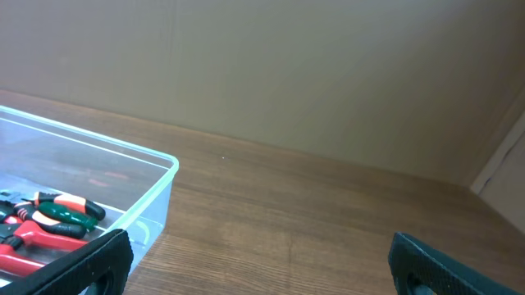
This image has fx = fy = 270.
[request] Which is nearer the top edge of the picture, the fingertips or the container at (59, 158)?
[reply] the container at (59, 158)
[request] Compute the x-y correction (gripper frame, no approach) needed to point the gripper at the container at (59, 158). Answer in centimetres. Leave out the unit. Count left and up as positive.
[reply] [27.0, -9.0]
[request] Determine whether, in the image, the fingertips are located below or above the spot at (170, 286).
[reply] above
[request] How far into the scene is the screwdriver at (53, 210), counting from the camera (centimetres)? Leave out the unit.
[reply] 31.1
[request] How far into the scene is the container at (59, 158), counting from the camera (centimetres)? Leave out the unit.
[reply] 35.3
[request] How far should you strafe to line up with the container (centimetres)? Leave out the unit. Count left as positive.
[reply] 27.0
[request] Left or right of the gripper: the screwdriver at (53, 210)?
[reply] left
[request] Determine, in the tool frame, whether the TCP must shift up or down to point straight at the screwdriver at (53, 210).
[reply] down
